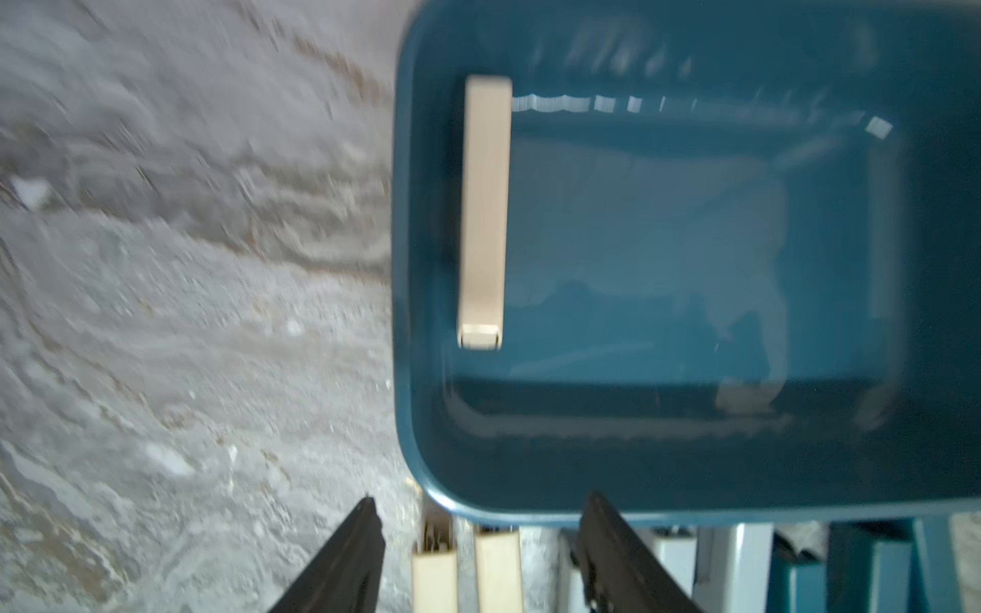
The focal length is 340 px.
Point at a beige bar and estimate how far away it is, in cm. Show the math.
Pixel: (488, 90)
Edges: (462, 212), (507, 213)
Size in the image = sqrt((507 - 462)^2 + (213 - 212)^2) = 45 px
Real size ≈ 2.5 cm
Distance from the camera = focal length * real size / size in the image = 340 * 2.5 / 45 = 18.9 cm
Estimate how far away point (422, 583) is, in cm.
20.0
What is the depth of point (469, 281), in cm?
19.2
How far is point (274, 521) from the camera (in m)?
0.227
